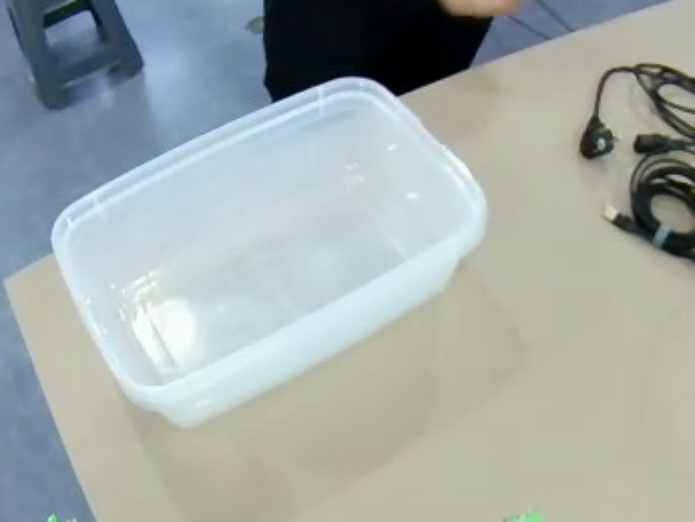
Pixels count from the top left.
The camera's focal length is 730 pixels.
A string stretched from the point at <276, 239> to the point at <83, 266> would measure 19 centimetres.
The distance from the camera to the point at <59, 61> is 218 centimetres.
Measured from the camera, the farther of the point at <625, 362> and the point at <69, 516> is the point at <69, 516>.
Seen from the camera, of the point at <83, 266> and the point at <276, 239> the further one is the point at <276, 239>.
